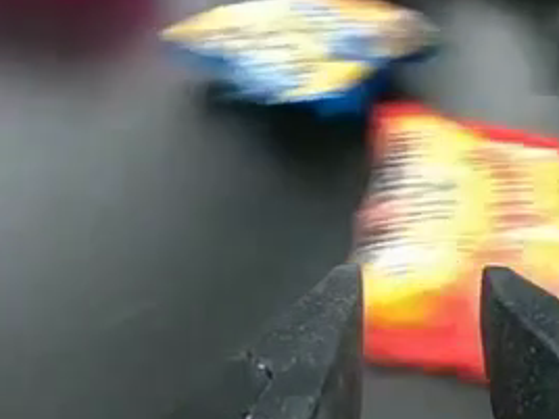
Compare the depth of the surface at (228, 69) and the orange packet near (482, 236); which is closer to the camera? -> The orange packet near (482, 236).
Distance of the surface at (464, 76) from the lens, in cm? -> ~43.3 cm.
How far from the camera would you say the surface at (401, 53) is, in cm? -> ~39.5 cm.
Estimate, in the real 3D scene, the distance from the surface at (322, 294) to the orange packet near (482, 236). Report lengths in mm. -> ~223 mm.
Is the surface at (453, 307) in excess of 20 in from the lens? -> No.
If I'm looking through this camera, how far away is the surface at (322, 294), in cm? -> ~9.4 cm.
